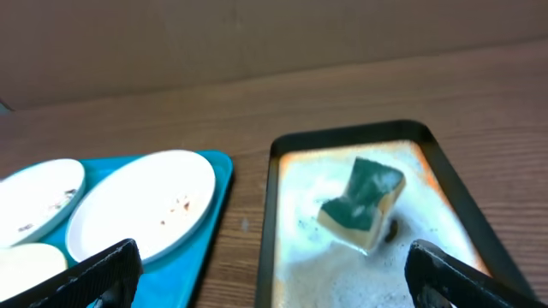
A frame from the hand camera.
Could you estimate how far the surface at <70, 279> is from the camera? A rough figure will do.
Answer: The depth is 7 centimeters.
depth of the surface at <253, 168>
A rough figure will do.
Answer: It's about 39 centimeters away.
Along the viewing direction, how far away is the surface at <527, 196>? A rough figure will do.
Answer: Roughly 27 centimeters from the viewpoint.
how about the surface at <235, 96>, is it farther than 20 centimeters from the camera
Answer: yes
